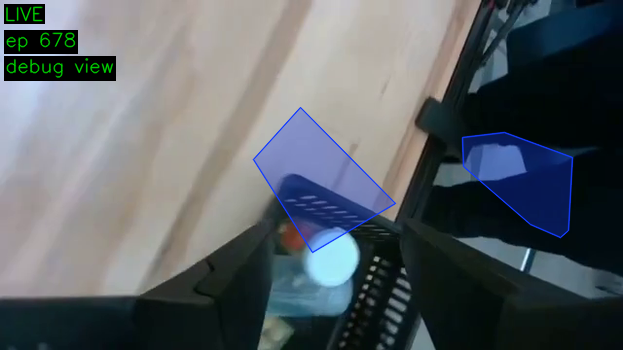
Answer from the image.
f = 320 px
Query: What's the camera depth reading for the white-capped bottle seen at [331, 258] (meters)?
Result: 0.159 m
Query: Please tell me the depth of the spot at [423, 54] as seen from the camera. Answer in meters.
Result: 0.248 m
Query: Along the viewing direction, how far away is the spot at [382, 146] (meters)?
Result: 0.236 m
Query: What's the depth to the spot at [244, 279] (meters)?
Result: 0.071 m
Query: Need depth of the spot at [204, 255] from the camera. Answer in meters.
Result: 0.191 m
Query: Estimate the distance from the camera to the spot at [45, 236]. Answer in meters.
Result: 0.159 m
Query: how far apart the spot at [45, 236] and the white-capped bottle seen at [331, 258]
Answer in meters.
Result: 0.147 m
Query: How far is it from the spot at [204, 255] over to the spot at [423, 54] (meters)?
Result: 0.218 m
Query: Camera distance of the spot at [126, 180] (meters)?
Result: 0.173 m
